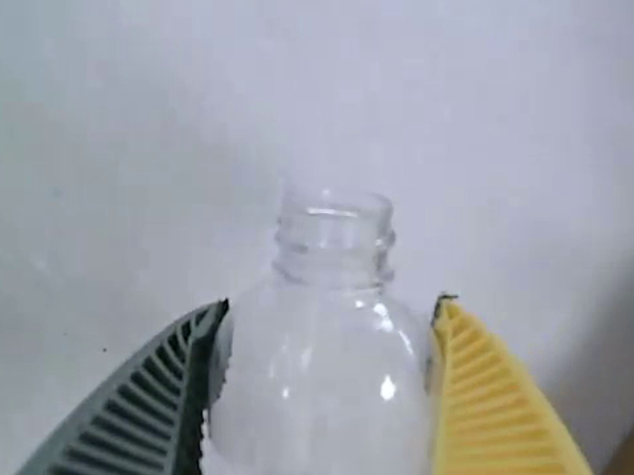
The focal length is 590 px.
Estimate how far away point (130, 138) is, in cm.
20.4
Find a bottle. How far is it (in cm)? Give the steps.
Location: (321, 412)
Endpoints: (227, 363), (429, 380)
Size in the image = √((429 - 227)² + (380 - 363)²) = 203 px
Real size ≈ 3.6 cm
Depth = focal length · real size / size in the image = 590 · 3.6 / 203 = 10.5 cm
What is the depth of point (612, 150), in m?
0.260
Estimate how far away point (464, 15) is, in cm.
26.5
